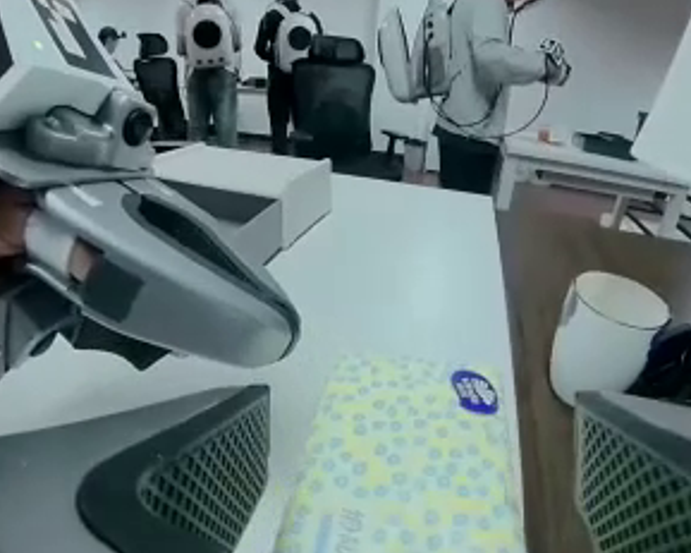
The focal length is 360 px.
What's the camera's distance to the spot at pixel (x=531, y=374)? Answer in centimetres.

28.3

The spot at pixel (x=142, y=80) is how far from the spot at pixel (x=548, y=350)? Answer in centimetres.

326.0

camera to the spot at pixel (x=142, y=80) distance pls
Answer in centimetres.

249.2

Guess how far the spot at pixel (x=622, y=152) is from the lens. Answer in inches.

47.3

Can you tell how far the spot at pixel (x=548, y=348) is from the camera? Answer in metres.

0.310

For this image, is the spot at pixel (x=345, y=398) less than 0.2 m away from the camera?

Yes

